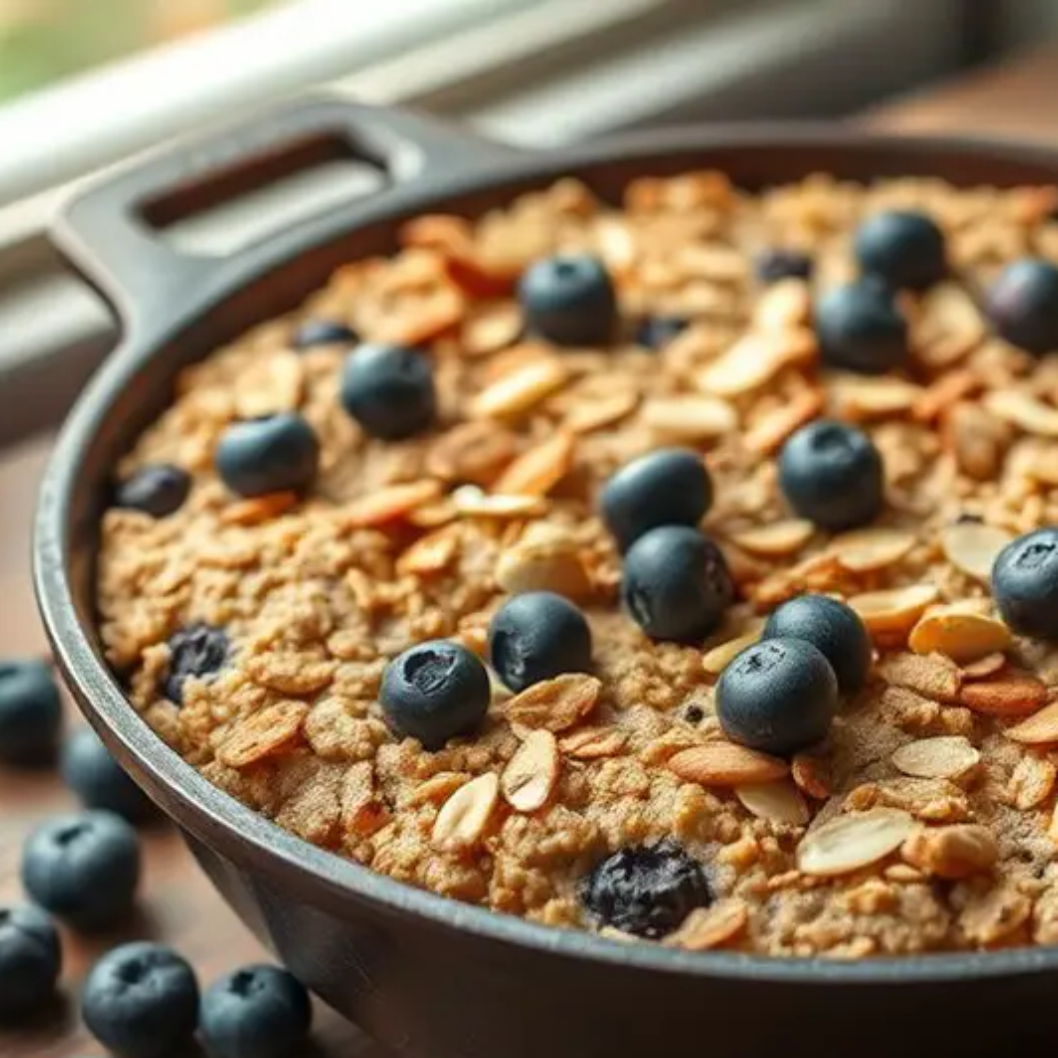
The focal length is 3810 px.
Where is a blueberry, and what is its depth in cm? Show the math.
Pixel: (645, 889)
Edge pixels: (579, 897), (708, 881)
Span in the image = sqrt((708 - 579)^2 + (897 - 881)^2) = 130 px
Actual span: about 1.8 cm
Depth = focal length * actual span / span in the image = 3810 * 1.8 / 130 = 52.8 cm
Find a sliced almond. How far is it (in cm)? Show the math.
Pixel: (854, 842)
Edge pixels: (796, 862), (913, 820)
Span in the image = sqrt((913 - 796)^2 + (862 - 820)^2) = 124 px
Actual span: about 1.8 cm
Depth = focal length * actual span / span in the image = 3810 * 1.8 / 124 = 55.3 cm
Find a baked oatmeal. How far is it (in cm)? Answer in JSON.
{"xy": [870, 549], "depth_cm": 59.0}
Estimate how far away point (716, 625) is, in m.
0.578
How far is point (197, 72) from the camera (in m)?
0.807
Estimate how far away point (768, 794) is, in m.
0.546
